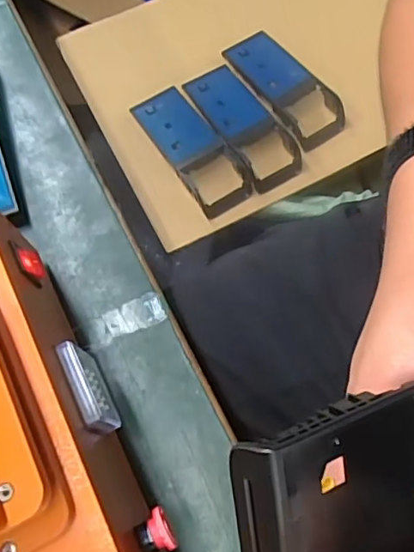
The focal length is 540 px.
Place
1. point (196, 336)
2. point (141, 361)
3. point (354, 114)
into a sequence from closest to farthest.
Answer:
point (141, 361)
point (196, 336)
point (354, 114)

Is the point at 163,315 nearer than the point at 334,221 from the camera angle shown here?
Yes

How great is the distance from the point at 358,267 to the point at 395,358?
9.77 inches

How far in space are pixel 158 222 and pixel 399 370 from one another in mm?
568

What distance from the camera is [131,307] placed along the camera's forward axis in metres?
0.422

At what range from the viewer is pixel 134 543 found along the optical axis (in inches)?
11.91

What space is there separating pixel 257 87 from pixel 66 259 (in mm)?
482

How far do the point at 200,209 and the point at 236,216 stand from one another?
1.99 inches

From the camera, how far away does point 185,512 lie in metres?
0.369

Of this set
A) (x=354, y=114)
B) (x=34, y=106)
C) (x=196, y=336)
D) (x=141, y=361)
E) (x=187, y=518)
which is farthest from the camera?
(x=354, y=114)

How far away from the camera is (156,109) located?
78.9cm

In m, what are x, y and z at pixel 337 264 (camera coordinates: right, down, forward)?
(0.107, -0.009, 0.435)

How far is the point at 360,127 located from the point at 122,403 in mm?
550

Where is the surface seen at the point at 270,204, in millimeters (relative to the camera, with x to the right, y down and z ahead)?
(88, -99, 738)

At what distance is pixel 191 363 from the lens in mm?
405

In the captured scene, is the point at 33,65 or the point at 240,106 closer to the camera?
the point at 33,65

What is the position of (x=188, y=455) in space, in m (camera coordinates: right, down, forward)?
(-0.012, 0.122, 0.378)

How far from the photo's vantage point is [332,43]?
999mm

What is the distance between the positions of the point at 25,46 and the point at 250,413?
16.03 inches

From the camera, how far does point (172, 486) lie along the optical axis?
1.225ft

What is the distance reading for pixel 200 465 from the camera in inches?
14.73

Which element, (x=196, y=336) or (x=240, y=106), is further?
(x=240, y=106)

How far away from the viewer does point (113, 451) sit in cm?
37.8
